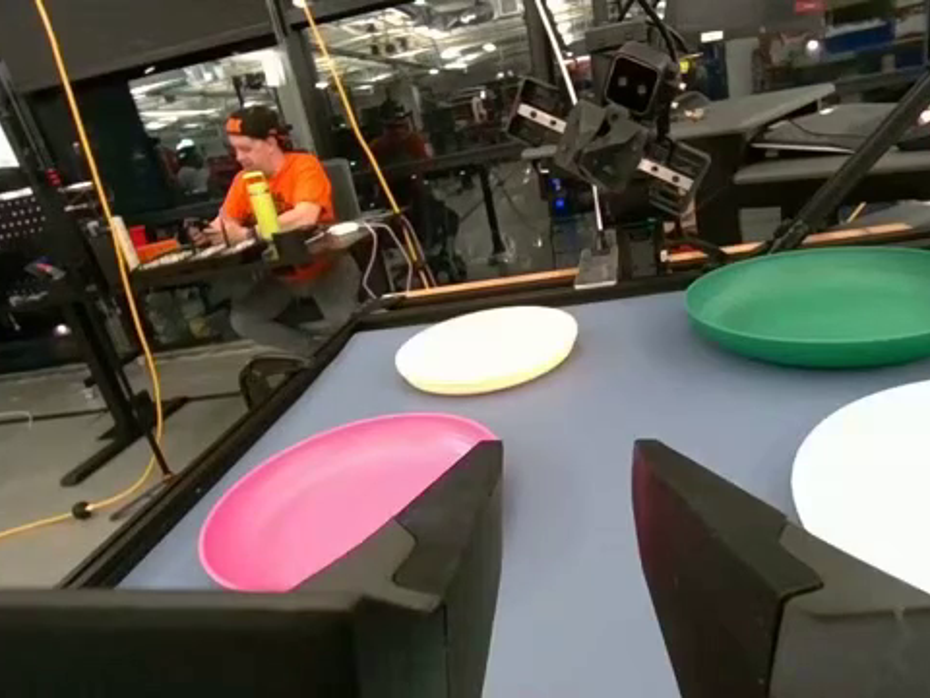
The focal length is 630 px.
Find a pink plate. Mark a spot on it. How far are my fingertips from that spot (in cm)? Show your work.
Where the fingertips would meet: at (565, 465), depth ≈ 11.0 cm
Pink plate: at (305, 507), depth ≈ 43.4 cm
Forward = object depth − fingertip depth = 43.4 − 11.0 = 32.4 cm
Right of the fingertips ≈ -15.0 cm
Down from the fingertips ≈ 8.6 cm
Distance = √(forward² + right² + down²) = √(32.4² + (-15.0)² + 8.6²) = 36.7 cm
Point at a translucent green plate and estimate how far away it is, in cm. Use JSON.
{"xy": [843, 307], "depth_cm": 58.9}
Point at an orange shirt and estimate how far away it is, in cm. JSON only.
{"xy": [297, 183], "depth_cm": 232.2}
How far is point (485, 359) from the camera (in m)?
0.627
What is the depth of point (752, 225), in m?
1.019
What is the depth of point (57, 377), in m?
3.833
